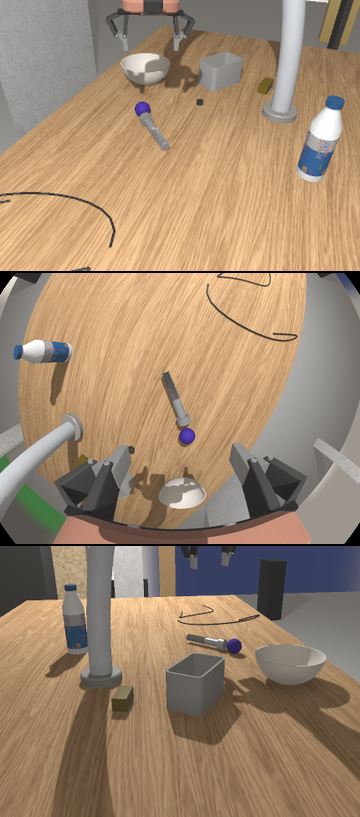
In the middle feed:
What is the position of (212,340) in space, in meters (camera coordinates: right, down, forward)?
(0.075, -0.158, 0.274)

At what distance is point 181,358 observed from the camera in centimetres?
28.6

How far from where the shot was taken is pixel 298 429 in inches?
43.43

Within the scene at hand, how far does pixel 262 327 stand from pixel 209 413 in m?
0.28

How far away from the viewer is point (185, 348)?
0.28 m

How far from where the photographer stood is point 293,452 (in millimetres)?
1203

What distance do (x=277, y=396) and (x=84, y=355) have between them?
556mm

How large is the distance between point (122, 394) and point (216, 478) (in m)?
0.39

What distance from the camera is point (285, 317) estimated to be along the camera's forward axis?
24.4 cm

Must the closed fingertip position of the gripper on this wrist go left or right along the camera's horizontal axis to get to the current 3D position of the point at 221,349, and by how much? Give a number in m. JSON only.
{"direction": "right", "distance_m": 0.097}

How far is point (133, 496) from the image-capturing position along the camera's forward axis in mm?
419

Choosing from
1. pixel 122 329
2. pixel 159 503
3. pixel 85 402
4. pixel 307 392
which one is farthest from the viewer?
pixel 307 392

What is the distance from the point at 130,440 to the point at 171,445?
0.378 feet

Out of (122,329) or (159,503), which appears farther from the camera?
(159,503)

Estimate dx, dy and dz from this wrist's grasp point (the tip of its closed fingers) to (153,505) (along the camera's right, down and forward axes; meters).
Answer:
(-0.111, 0.362, 0.331)

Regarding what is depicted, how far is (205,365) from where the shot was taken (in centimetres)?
29.2

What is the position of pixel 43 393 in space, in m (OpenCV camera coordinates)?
(-0.486, -0.053, 0.290)

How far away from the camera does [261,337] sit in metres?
0.27

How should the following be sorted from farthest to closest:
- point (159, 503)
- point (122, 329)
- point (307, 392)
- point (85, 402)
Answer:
point (307, 392)
point (159, 503)
point (85, 402)
point (122, 329)

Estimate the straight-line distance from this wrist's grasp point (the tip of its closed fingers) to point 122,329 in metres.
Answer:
0.31

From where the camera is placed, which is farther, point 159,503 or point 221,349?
point 159,503

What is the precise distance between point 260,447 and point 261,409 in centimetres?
106.3

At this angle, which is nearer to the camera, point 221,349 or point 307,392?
point 221,349

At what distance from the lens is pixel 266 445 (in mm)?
1131

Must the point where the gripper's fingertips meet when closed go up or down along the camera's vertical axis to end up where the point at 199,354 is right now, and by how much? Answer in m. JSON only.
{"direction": "up", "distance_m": 0.163}

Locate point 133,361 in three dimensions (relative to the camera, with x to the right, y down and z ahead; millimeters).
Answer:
(-110, -110, 283)

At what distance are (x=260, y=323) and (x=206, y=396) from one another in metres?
0.26
